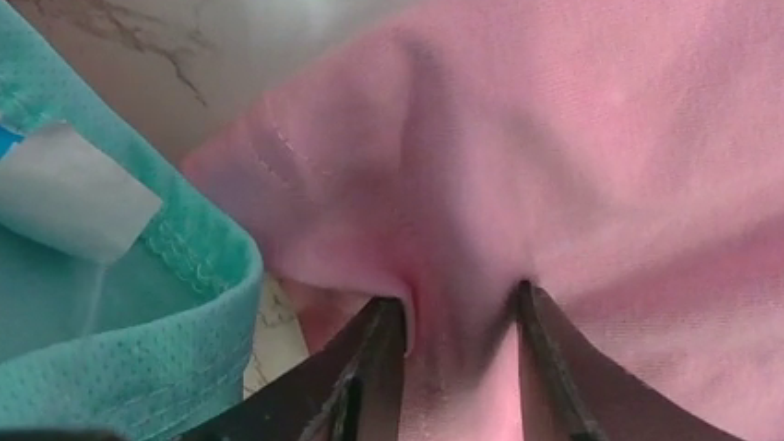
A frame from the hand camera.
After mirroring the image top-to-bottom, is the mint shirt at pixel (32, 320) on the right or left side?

Left.

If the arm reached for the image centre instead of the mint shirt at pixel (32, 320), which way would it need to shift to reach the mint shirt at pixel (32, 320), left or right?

Left.

